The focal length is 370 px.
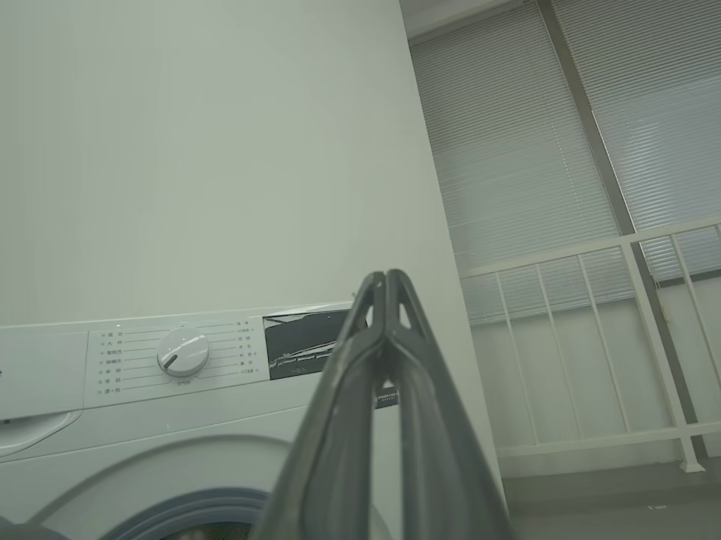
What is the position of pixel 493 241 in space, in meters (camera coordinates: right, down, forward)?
(0.591, -0.125, 1.606)

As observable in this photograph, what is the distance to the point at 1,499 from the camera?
14.48 inches

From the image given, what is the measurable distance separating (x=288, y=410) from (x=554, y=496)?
1646mm

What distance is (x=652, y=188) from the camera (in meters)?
1.40

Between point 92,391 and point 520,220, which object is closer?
point 92,391

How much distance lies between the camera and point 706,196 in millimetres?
1326

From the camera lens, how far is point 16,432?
389 millimetres

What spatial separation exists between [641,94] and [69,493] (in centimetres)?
206.5

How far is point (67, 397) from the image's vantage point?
414mm

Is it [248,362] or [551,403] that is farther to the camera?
[551,403]

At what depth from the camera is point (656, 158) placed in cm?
139.6

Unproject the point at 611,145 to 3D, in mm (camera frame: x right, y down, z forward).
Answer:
(1059, -526, 1445)

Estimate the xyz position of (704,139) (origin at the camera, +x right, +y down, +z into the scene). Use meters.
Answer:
(1.400, -0.536, 1.334)

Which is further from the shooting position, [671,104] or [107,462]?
[671,104]

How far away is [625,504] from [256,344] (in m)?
1.66

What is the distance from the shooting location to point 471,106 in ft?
5.51

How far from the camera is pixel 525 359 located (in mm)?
1668

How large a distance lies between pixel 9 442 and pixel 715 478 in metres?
2.08

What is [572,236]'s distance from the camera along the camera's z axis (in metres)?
1.49

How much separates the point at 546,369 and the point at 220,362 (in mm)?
1573

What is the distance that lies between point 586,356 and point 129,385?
66.00 inches
